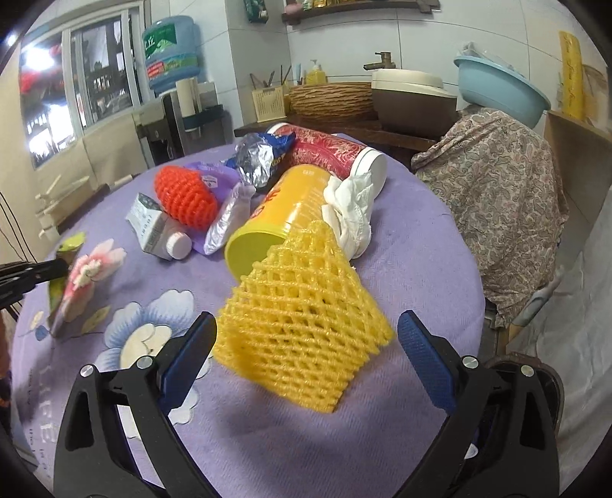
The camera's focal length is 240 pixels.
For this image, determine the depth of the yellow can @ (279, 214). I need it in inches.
5.9 inches
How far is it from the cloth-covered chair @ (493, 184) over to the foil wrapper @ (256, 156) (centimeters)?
58.7 centimeters
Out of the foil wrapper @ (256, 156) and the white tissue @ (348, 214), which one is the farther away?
The foil wrapper
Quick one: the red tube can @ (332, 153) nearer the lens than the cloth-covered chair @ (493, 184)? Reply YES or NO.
YES
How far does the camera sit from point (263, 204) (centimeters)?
16.6 centimeters
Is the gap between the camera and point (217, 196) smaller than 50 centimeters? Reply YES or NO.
YES
